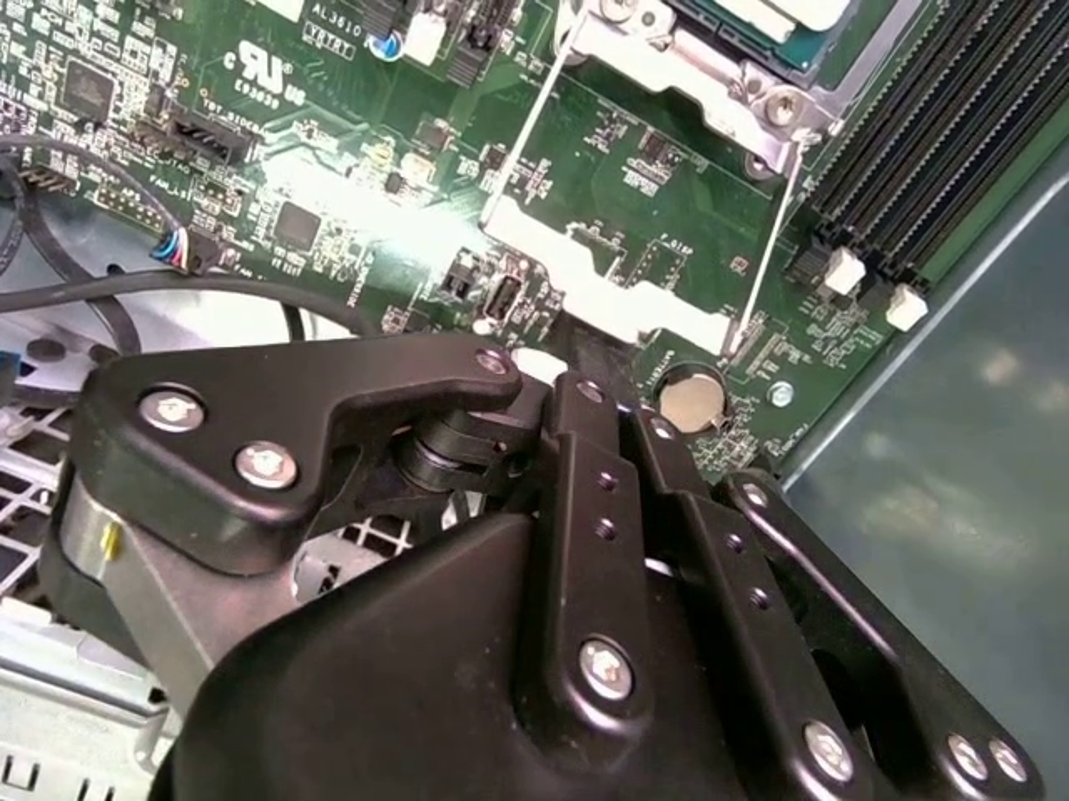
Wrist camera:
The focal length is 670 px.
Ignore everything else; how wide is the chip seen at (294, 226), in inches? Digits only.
0.4
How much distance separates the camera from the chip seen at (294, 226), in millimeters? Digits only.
181
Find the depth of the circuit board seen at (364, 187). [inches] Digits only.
6.9
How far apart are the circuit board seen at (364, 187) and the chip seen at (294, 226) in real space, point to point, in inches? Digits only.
0.9
